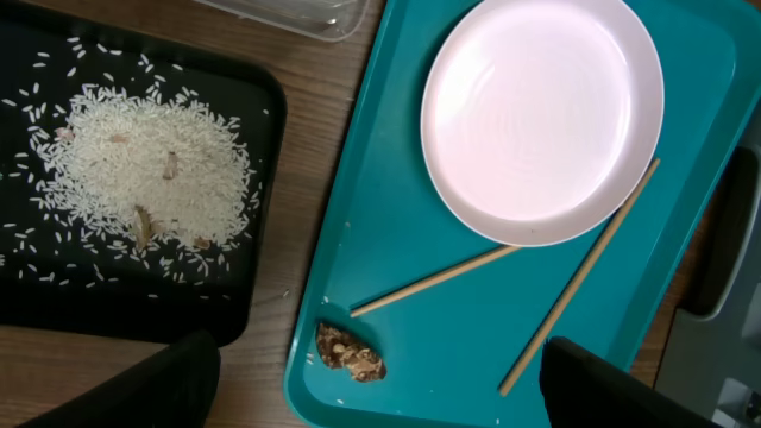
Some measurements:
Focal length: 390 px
the black tray seen at <107, 309> forward offset from the jaw tips along the gripper's pointing direction: 15 cm.
TCP delta to the round white plate seen at <542, 100>: 12 cm to the right / 2 cm up / 23 cm forward.
hand lateral shift for the black tray seen at <107, 309>: 20 cm to the left.
